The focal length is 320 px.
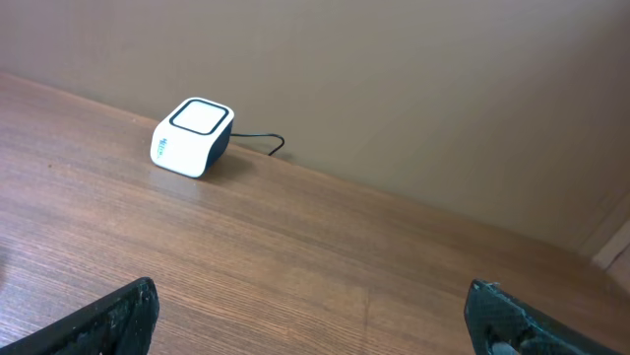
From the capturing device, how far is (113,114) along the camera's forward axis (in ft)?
1.997

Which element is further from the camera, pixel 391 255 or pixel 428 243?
pixel 428 243

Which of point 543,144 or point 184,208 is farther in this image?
point 543,144

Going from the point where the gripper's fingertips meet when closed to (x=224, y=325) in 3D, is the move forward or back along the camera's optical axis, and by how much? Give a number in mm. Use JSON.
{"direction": "forward", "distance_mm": 190}

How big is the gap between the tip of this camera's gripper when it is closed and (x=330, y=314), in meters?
0.259

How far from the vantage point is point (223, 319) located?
11.42 inches

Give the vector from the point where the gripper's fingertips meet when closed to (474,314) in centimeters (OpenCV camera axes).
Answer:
(4.7, 0.4, -0.5)

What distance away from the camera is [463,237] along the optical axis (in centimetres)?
56.2

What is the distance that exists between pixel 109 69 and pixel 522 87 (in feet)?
2.528

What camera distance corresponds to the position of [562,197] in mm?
609

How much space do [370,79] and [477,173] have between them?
0.902 feet

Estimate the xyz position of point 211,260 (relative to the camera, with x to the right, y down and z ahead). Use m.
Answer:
(-0.111, 0.092, 0.350)

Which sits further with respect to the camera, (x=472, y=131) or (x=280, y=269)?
(x=472, y=131)

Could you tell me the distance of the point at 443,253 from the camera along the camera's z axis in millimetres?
497

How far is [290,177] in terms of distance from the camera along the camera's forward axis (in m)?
0.578

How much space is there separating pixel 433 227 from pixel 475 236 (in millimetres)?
88

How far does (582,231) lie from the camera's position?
0.629 metres

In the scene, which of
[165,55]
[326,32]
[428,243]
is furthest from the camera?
[165,55]

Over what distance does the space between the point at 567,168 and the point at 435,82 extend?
0.980ft

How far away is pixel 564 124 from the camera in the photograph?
1.832 ft

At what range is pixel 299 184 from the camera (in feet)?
1.852

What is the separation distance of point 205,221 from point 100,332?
348 mm

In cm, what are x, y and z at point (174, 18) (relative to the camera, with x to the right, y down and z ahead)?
(-24.9, -28.7, 57.4)

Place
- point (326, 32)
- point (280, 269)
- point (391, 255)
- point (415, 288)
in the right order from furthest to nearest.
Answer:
point (326, 32) → point (391, 255) → point (415, 288) → point (280, 269)

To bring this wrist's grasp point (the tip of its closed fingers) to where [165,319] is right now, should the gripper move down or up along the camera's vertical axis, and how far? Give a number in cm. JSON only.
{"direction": "down", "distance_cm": 8.9}

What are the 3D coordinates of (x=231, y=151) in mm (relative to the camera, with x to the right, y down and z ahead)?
(-153, -48, 610)

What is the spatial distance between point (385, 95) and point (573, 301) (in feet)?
1.440
